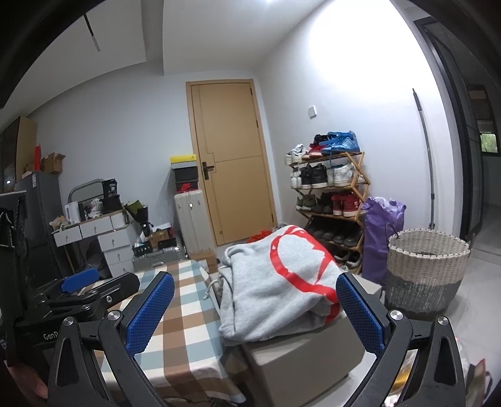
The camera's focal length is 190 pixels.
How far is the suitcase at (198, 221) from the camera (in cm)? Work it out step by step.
Physical size ~ 25.7 cm
Opposite edges: (180, 225), (209, 219)
Apparent size = sqrt((209 - 180)**2 + (225 - 219)**2) = 30 px
Distance = focal length * physical size / apparent size = 190 * 25.7 / 30 = 162.8 cm
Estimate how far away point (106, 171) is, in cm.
155.8
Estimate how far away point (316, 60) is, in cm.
108.3
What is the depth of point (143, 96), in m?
1.572
